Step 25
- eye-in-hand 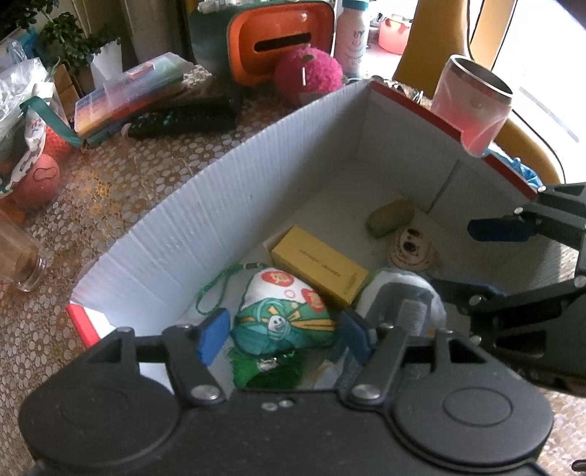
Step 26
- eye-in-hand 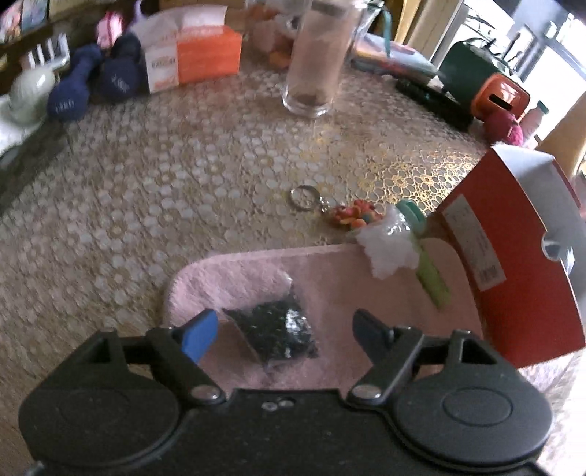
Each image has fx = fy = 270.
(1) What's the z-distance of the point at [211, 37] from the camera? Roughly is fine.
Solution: 26 cm
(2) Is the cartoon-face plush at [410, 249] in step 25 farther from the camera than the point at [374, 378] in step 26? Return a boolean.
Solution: True
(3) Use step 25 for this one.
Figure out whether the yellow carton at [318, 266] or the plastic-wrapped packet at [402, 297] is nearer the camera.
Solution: The plastic-wrapped packet
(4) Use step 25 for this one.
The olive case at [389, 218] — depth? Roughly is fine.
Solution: 24 cm
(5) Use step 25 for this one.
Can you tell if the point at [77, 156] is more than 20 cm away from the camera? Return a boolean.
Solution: True
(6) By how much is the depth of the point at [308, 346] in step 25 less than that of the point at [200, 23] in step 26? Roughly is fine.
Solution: 8 cm
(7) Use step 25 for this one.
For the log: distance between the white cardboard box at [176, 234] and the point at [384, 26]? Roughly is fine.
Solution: 240 cm
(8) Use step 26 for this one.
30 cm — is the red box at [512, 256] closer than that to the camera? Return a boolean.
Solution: True
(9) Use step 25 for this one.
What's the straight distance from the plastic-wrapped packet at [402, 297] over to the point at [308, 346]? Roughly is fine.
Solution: 7 cm
